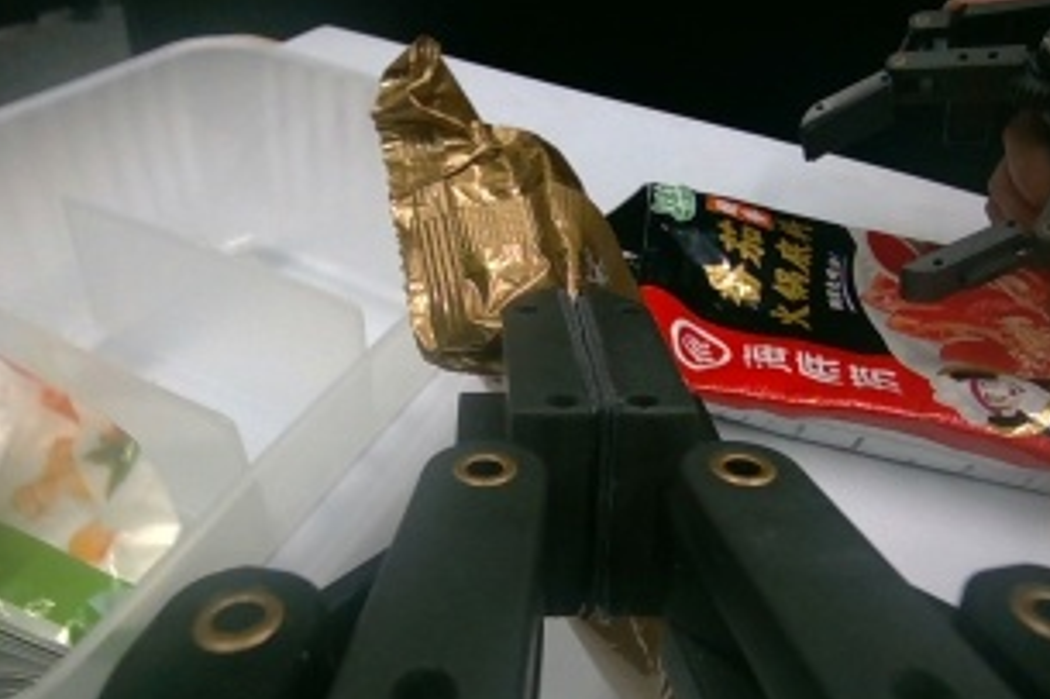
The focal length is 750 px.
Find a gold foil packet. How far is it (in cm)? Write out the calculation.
Location: (504, 232)
Endpoints: (400, 239), (555, 150)
Span in pixels = √((555 - 400)² + (239 - 150)²) = 179 px
Actual span ≈ 3.3 cm
Depth = focal length · actual span / span in pixels = 750 · 3.3 / 179 = 13.8 cm
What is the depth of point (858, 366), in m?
0.29
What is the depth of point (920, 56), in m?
0.31
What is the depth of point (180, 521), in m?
0.20
